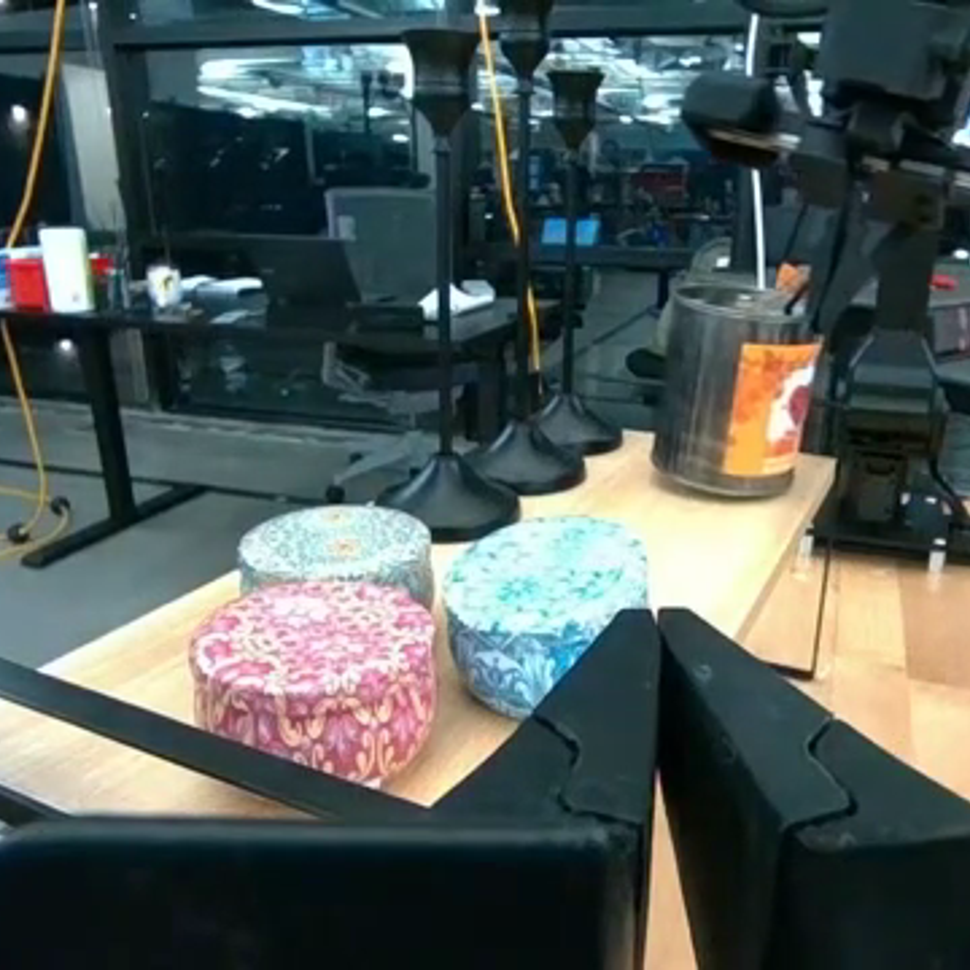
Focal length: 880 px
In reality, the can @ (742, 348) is 7.3 centimeters wide.
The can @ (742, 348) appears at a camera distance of 41.5 centimeters.
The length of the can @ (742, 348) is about 10.4 centimeters.
